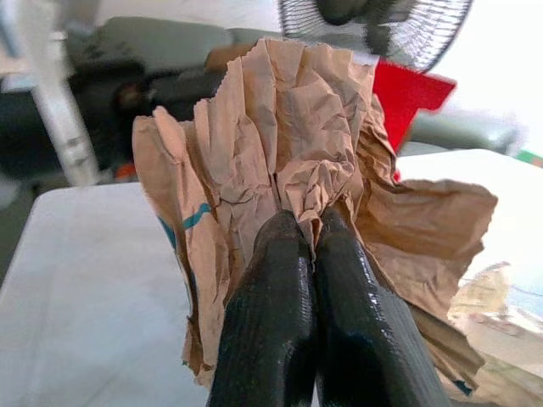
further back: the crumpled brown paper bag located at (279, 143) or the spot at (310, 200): the crumpled brown paper bag located at (279, 143)
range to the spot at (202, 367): 10.3cm
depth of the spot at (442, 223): 11.1cm
